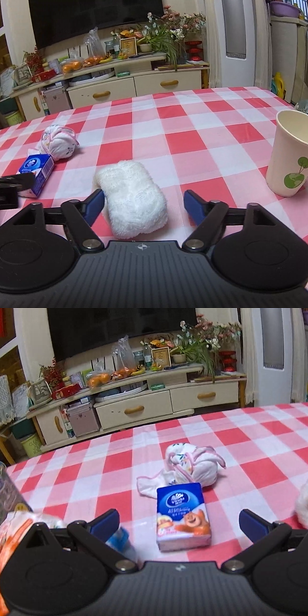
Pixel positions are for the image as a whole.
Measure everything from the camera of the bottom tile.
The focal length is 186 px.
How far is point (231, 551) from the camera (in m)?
0.155
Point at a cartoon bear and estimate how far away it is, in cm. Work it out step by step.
Pixel: (197, 524)
Endpoints: (174, 526), (207, 521)
Span in pixels = √((207 − 174)² + (526 − 521)²) = 33 px
Actual span ≈ 2.9 cm
Distance = focal length × actual span ÷ span in pixels = 186 × 2.9 ÷ 33 = 16.3 cm
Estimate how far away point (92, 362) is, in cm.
113.5
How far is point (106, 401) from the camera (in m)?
1.102
